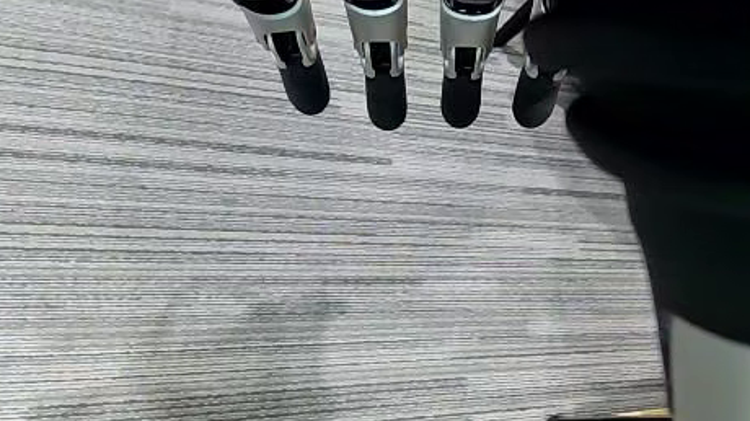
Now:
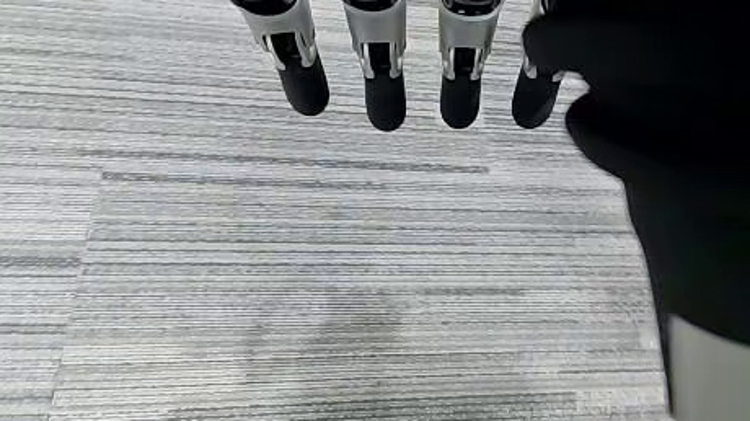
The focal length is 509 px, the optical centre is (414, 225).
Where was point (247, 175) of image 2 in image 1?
[127, 155]
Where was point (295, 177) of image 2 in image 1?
[185, 159]
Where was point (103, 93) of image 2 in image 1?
out of view
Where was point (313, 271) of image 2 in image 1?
[202, 259]
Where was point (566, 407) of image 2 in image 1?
[457, 391]
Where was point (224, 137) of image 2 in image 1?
[102, 113]
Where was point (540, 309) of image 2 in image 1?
[435, 298]
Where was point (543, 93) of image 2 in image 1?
on the gripper
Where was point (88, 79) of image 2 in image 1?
out of view
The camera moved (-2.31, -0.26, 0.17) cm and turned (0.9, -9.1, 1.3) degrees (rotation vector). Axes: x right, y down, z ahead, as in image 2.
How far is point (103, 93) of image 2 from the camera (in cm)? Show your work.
Same point in image 1: out of view, so can't triangulate
Depth by eye ≈ 59.2 cm
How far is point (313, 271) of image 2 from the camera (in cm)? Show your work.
Same point in image 1: (202, 259)
Lens distortion: small
Corrected for the turn = (202, 259) rotated by (-0.9, 9.1, -1.3) degrees = (292, 269)
Parallax in x = 292 − 313 = -21 px
Pixels from centre = 292 − 414 = -122 px
Depth = (focal length × move right − pixels from centre × move ahead) / parallax = (509 × (-2.31) − (-122) × 0.17) / (-21) = (-1175.79 − (-20.74)) / (-21) = -1155.05 / (-21) = 55.0 cm
